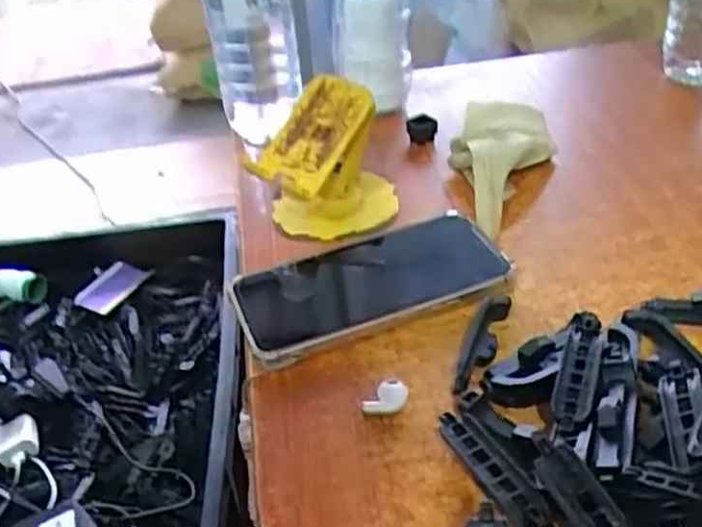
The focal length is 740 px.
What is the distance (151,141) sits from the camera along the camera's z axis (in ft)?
6.756

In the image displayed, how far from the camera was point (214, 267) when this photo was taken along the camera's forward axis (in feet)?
3.492

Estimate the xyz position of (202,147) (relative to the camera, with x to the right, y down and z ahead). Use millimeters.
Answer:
(-368, -287, 1834)

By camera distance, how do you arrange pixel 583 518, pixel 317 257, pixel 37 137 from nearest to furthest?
pixel 583 518
pixel 317 257
pixel 37 137

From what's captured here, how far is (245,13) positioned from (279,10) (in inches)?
1.46

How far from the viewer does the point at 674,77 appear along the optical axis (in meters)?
0.704

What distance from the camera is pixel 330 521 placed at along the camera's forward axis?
34.1cm

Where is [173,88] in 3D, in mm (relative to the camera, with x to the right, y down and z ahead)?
(-525, -516, 2190)

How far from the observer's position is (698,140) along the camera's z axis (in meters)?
0.639

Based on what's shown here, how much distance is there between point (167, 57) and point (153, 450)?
1.625 meters

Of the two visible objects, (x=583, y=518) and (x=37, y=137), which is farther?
(x=37, y=137)

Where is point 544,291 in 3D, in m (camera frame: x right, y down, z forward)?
(0.118, 0.017, 0.453)

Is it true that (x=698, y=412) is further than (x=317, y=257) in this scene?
No

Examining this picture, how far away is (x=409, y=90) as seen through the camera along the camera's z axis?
65.6 cm

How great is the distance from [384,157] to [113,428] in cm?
45.2

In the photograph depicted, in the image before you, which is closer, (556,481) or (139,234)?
(556,481)

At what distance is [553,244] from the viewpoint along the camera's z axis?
490mm

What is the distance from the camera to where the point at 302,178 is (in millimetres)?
511

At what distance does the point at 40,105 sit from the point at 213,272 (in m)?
1.551

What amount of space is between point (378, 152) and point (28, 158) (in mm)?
1631

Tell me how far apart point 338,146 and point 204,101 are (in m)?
1.669

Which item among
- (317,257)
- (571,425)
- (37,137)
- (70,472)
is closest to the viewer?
(571,425)

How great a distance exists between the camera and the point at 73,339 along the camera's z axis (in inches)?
38.45
